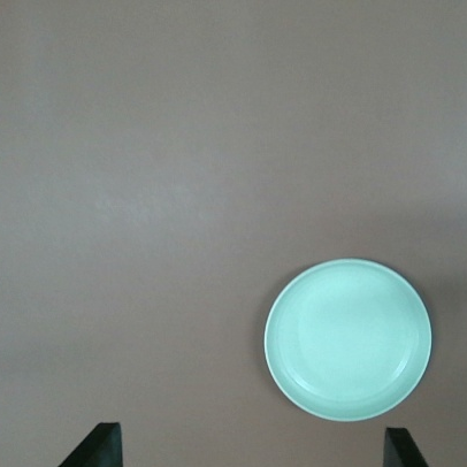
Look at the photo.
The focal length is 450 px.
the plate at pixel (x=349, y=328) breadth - 7.9 inches
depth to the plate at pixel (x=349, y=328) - 21.9 inches
